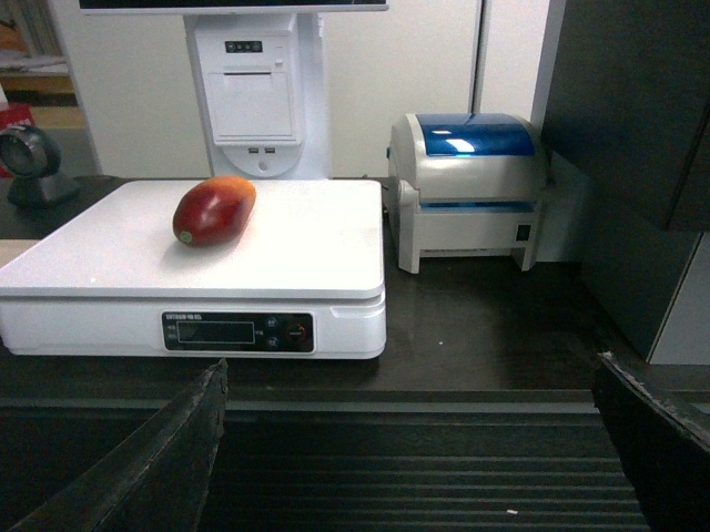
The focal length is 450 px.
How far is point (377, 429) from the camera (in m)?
0.408
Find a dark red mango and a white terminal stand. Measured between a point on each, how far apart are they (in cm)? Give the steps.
Dark red mango: pixel (213, 212), depth ≈ 40.8 cm
White terminal stand: pixel (257, 90), depth ≈ 59.5 cm
Difference in the image plane ≈ 18.8 cm
Depth difference = 59.5 - 40.8 = 18.7 cm
Distance = sqrt(difference in the image plane^2 + depth difference^2) = sqrt(18.8^2 + 18.7^2) = 26.5 cm
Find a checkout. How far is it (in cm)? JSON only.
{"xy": [444, 467], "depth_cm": 43.0}
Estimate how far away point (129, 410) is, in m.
0.394
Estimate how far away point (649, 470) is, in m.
0.081
